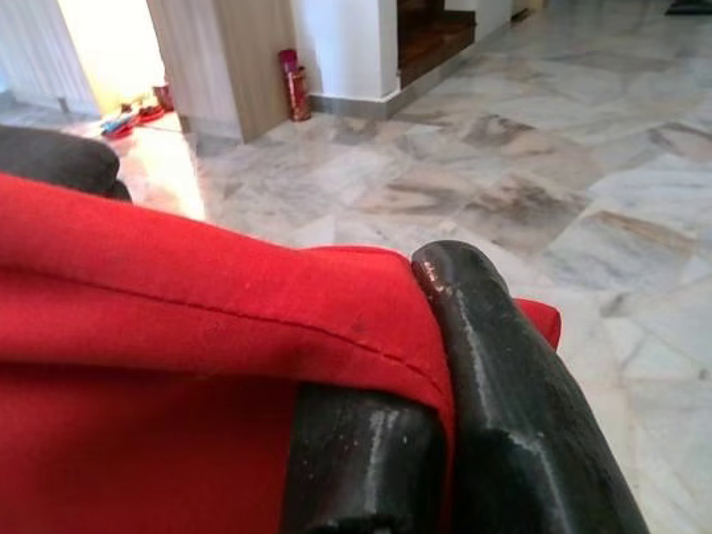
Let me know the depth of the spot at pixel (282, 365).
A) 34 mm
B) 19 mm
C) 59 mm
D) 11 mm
C) 59 mm
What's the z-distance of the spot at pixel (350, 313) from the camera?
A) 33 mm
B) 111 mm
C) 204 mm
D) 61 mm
D) 61 mm
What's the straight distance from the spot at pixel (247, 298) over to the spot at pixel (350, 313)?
12 mm
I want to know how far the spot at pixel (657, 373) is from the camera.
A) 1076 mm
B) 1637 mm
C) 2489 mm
A) 1076 mm
